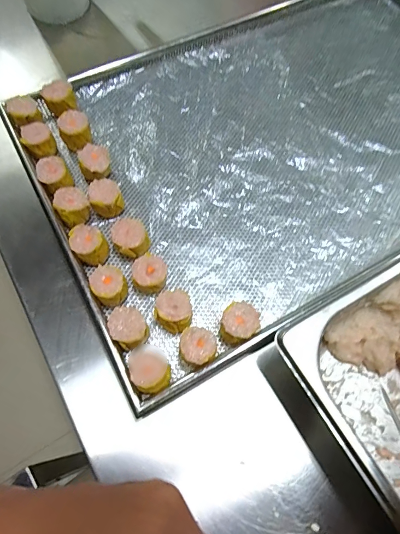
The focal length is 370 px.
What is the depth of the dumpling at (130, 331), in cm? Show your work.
Edge pixels: (127, 307), (127, 350)
Actual size ≈ 4.3 cm
Size in pixels = 350 - 307 = 43 px
Depth = focal length · actual size / size in pixels = 370 · 4.3 / 43 = 37.0 cm
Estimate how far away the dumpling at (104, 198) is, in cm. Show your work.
Edge pixels: (106, 178), (106, 218)
Actual size ≈ 4.6 cm
Size in pixels = 218 - 178 = 40 px
Depth = focal length · actual size / size in pixels = 370 · 4.6 / 40 = 42.5 cm
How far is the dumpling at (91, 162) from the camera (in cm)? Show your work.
Edge pixels: (90, 143), (90, 181)
Actual size ≈ 4.5 cm
Size in pixels = 181 - 143 = 38 px
Depth = focal length · actual size / size in pixels = 370 · 4.5 / 38 = 43.8 cm
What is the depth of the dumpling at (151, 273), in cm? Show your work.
Edge pixels: (148, 253), (148, 293)
Actual size ≈ 4.2 cm
Size in pixels = 293 - 253 = 40 px
Depth = focal length · actual size / size in pixels = 370 · 4.2 / 40 = 38.9 cm
